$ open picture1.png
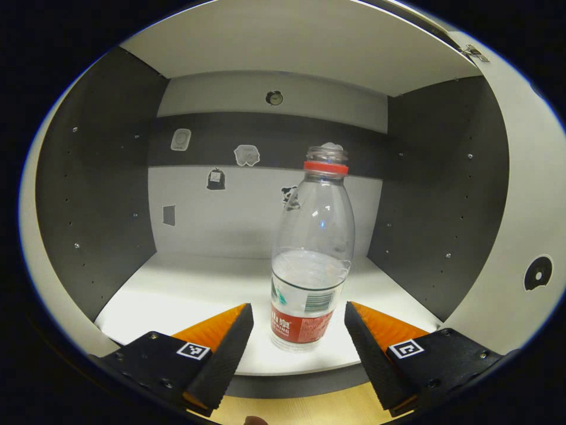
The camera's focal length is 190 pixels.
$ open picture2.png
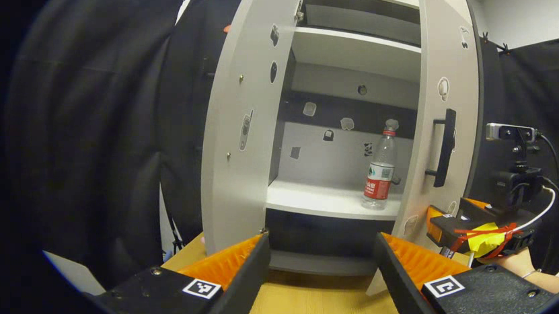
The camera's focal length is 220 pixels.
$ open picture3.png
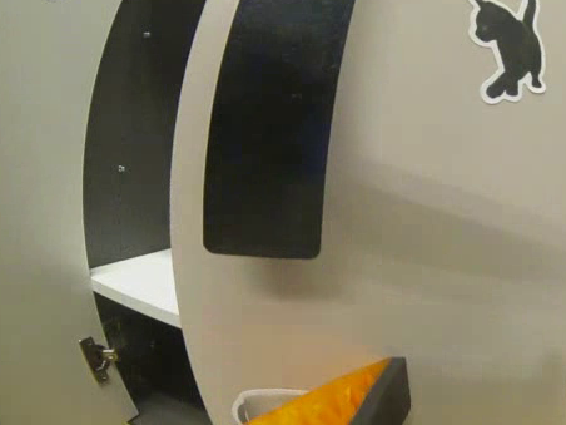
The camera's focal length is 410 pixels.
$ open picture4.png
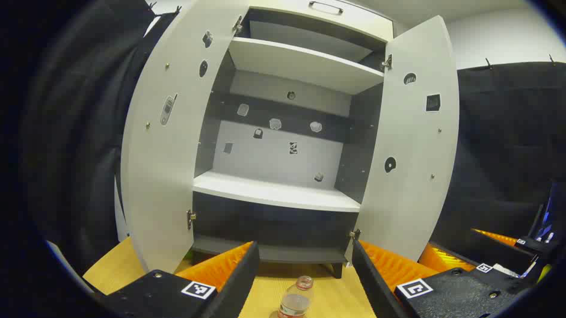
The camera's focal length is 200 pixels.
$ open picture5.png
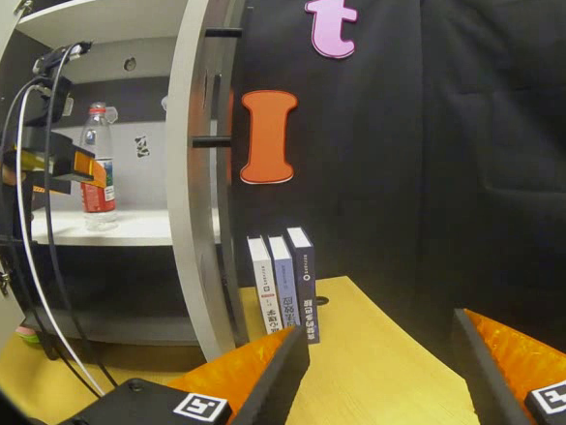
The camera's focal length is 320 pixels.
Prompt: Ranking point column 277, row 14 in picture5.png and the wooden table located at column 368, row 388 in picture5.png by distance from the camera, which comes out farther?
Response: Point column 277, row 14 in picture5.png.

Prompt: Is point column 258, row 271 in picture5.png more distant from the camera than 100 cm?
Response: No.

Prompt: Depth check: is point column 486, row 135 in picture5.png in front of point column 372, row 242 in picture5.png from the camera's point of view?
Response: Yes.

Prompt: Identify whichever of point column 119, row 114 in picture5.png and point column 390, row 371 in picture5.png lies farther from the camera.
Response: Point column 119, row 114 in picture5.png.

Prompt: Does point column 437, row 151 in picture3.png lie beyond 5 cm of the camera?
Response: Yes.

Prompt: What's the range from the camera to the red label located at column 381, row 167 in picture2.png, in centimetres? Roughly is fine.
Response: 45 cm.

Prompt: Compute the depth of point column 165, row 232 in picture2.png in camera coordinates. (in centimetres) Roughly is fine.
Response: 100 cm.

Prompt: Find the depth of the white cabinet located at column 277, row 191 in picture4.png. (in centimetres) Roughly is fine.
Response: 55 cm.

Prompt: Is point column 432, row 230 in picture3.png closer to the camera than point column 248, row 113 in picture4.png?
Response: Yes.

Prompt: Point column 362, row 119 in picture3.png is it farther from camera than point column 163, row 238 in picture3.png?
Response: No.

